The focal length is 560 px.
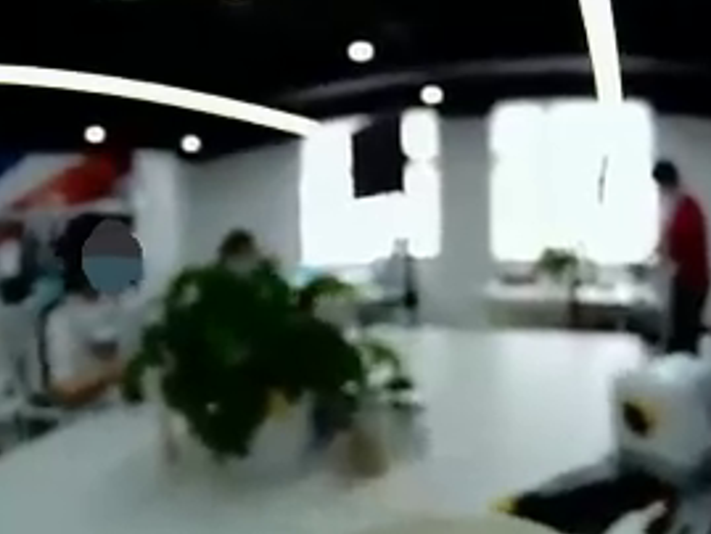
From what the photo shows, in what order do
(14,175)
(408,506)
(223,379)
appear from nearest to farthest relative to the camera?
(408,506), (223,379), (14,175)

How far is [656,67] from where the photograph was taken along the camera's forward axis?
4209 mm

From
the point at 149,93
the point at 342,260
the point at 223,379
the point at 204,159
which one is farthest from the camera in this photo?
the point at 204,159

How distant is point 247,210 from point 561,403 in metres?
6.15

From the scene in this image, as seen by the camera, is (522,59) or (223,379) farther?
(522,59)

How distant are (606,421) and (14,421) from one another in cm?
264.1

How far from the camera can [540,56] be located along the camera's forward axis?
4.40 m

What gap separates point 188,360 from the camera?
72.5 cm

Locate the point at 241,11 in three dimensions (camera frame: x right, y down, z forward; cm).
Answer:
(-89.2, -198.7, 394.5)

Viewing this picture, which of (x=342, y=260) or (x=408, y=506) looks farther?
(x=342, y=260)

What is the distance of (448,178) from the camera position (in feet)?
18.84

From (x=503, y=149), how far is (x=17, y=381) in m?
4.68

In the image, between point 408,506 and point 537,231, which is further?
point 537,231

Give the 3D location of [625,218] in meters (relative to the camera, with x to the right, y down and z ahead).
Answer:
(2.486, -0.570, 4.906)

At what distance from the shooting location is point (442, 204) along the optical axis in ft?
18.96

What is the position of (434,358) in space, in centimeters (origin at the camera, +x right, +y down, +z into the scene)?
(21.6, 24.7, 151.0)

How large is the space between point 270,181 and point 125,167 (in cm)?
174.6

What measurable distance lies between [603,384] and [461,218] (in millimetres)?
4625

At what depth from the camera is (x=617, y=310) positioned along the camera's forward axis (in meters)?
2.94

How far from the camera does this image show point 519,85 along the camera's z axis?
17.562 feet

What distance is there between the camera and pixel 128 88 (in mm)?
4122

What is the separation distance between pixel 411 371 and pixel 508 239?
4329mm

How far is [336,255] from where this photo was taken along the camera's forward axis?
6.31m
